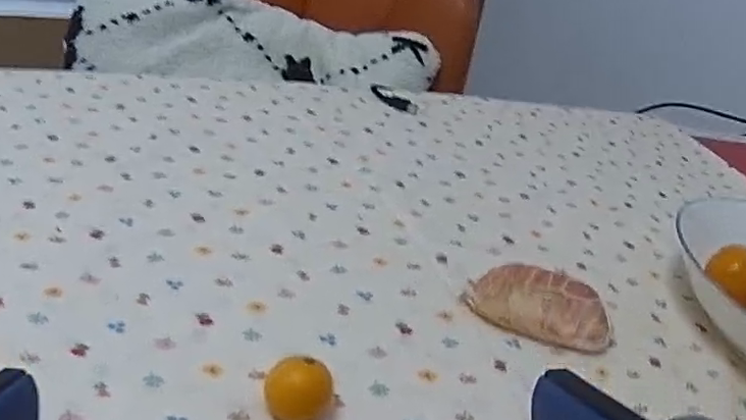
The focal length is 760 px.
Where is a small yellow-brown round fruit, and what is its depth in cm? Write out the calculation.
Position in the image: (299, 390)
Edges: (264, 391), (333, 391)
Size in the image = 333 − 264 = 69 px
Actual size ≈ 2.5 cm
Distance = focal length × actual size ÷ size in the image = 760 × 2.5 ÷ 69 = 27.5 cm
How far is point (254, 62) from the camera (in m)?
0.939
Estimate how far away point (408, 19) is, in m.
1.008
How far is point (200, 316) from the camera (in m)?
0.322
